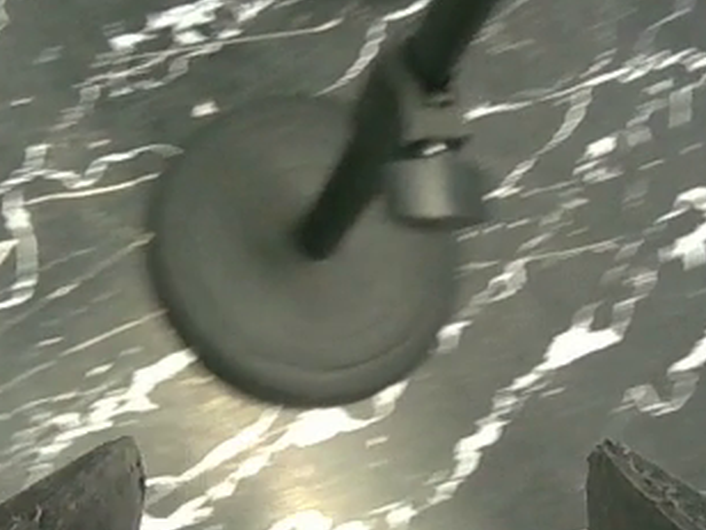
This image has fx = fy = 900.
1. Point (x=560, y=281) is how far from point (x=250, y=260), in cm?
Around 12.5 cm
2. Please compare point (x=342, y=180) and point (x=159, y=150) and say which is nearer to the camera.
Point (x=342, y=180)
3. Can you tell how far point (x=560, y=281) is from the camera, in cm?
Around 35.9 cm
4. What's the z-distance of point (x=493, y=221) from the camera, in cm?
Around 35.7 cm
